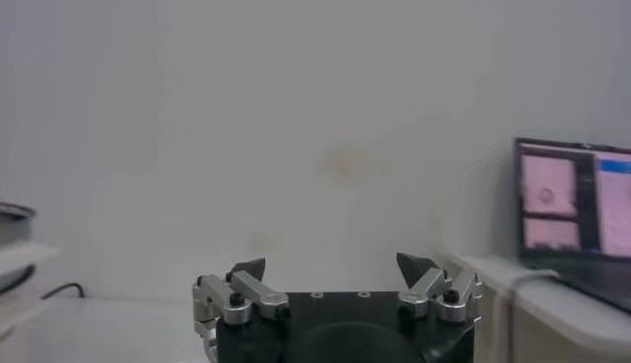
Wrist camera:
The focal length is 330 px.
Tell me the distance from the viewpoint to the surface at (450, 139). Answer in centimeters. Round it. I'd say 71 cm.
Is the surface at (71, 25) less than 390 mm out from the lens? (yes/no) no
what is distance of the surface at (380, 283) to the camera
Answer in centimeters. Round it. Looks like 70 cm.
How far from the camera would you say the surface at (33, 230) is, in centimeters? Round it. Looks like 67 cm.
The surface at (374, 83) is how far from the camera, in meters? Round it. 0.69 m.
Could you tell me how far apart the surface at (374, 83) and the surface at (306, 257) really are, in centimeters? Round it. 40 cm or so.
